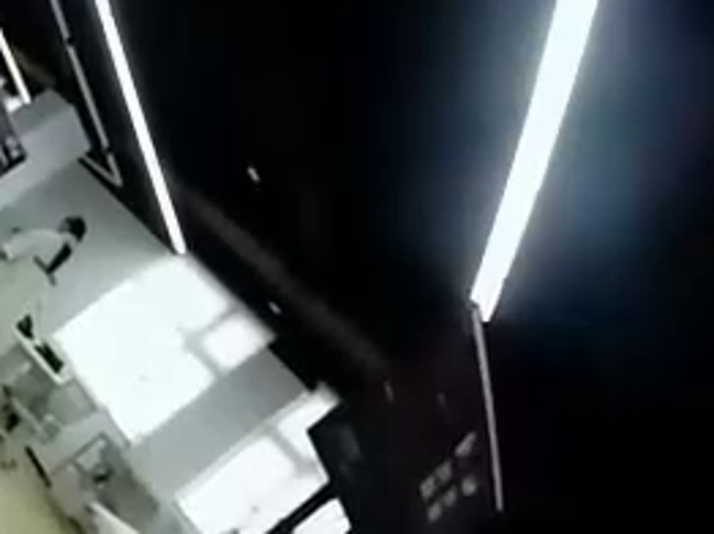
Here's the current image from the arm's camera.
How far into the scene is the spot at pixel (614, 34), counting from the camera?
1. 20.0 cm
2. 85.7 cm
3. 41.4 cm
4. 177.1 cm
4.
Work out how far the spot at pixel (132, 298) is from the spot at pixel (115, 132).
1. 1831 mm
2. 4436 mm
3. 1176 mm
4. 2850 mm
1.
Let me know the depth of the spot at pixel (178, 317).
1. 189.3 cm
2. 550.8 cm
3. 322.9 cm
2.
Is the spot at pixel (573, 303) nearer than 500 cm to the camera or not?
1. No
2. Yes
2.
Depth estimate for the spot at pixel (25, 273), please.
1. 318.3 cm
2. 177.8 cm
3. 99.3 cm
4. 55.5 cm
1.
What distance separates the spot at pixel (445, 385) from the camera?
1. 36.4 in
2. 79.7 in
1.
